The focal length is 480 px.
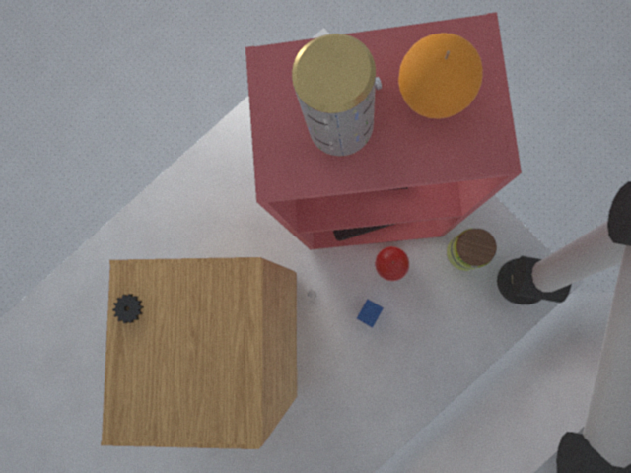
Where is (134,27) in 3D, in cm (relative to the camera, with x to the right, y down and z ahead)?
(-73.2, -84.8, 192.6)

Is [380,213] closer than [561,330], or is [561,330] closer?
[380,213]

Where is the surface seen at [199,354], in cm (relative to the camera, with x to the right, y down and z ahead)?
(-15.5, 15.8, 63.7)

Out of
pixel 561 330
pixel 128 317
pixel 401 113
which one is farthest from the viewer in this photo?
pixel 561 330

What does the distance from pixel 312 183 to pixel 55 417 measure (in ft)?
2.74

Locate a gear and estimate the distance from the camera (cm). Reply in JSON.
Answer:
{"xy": [123, 310], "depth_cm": 64.7}

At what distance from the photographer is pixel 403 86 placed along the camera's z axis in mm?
443

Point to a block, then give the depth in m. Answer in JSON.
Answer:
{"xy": [370, 312], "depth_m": 0.911}

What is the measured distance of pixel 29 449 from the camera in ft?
3.19

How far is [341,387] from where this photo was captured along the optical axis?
924 mm

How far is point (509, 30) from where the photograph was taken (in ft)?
5.79

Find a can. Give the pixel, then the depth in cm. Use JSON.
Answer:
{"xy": [336, 92], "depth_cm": 36.9}

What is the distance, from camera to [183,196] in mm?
1009

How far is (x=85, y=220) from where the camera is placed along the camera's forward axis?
1.84m

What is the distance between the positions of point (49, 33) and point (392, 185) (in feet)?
6.72

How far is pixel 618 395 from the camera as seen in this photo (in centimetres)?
49.9

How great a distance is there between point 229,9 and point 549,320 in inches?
64.30

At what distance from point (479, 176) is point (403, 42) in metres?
0.16

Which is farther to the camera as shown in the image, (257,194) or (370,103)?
(257,194)

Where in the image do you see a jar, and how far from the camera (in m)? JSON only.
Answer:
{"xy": [471, 249], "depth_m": 0.822}

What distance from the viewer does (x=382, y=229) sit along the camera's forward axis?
3.105ft
